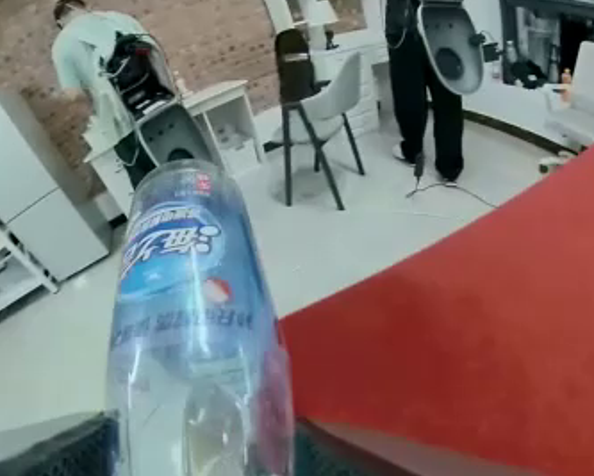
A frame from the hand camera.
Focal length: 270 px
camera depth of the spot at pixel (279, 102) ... 2.50 m
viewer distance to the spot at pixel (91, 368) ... 0.99 m
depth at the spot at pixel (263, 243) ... 1.53 m
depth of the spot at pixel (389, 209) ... 1.60 m
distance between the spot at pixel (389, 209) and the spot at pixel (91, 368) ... 1.84 m
